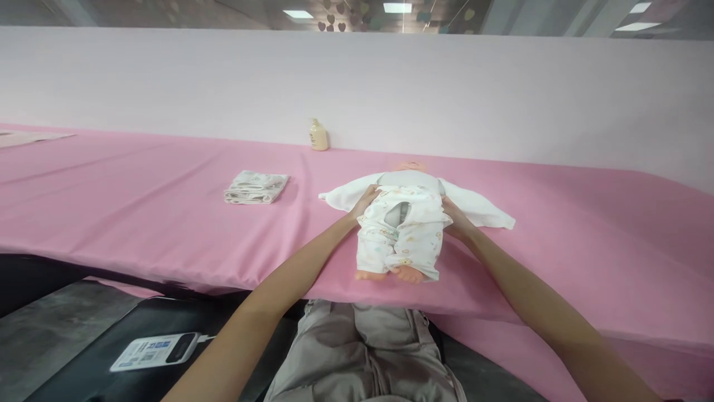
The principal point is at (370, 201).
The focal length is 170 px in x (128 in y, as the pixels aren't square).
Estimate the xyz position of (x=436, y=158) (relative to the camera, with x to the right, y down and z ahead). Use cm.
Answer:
(29.8, -25.4, 78.0)

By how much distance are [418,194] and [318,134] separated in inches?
26.99

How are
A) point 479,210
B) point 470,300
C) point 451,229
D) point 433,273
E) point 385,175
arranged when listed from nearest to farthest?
point 433,273 → point 470,300 → point 451,229 → point 479,210 → point 385,175

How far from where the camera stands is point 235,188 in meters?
0.466

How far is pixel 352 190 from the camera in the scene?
0.476 meters

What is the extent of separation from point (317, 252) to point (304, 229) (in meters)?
0.132

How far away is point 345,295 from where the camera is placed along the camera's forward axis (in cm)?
28.5

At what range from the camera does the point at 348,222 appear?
35.1 centimetres

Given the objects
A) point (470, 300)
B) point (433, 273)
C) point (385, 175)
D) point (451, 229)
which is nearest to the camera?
point (433, 273)

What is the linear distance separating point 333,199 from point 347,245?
0.624 ft

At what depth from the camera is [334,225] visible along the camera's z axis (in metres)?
0.341

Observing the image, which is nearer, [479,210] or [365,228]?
[365,228]

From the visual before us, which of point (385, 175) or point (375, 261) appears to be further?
point (385, 175)

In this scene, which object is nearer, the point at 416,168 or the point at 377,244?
the point at 377,244

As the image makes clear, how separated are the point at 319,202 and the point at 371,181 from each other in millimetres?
170

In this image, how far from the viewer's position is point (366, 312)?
0.400 metres

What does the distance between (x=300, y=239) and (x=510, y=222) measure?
502mm

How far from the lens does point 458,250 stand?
14.50 inches

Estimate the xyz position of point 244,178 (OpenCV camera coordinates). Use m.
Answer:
(-0.354, -0.088, 0.487)

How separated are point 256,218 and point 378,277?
1.142 feet

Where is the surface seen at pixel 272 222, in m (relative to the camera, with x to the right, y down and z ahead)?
(-0.239, 0.066, 0.422)

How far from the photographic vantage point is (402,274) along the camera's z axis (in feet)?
0.757

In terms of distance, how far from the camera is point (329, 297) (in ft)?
0.942
